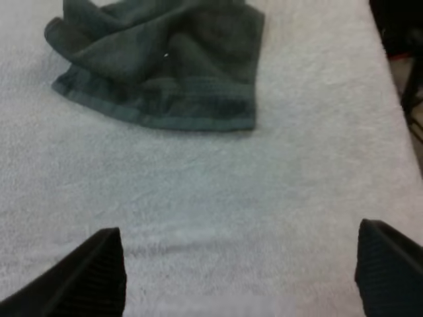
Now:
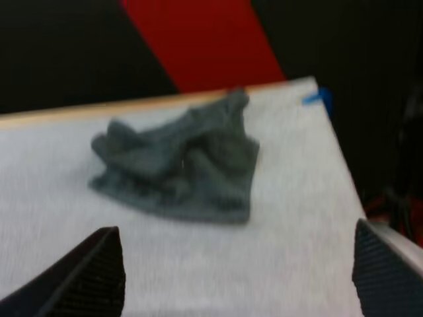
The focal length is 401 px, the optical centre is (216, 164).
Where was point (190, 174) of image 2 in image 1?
[177, 68]
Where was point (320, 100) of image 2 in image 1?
out of view
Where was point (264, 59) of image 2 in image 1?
out of view
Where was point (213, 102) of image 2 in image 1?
out of view
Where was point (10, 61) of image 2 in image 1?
out of view
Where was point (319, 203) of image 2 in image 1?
[342, 95]
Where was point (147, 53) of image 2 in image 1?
out of view
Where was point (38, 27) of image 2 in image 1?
out of view
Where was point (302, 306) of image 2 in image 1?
[324, 233]
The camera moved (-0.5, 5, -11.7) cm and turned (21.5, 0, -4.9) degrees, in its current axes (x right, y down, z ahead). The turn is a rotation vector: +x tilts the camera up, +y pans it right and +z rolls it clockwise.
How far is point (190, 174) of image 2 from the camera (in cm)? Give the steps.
In image 1: (177, 68)
Lens distortion: small
Corrected for the turn = (177, 68) rotated by (-21.5, 0, 4.9) degrees = (180, 218)
Disparity in y = 218 − 174 = 44 px
Pixels from centre = 218 − 164 = 54 px
Depth = (focal length × move down − pixels from centre × move ahead) / disparity = (401 × 5 − 54 × (-11.7)) / 44 = (2005 − (-631.8)) / 44 = 2636.8 / 44 = 59.9 cm
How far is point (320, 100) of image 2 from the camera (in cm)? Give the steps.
In image 1: out of view, so can't triangulate
Depth ≈ 74.4 cm
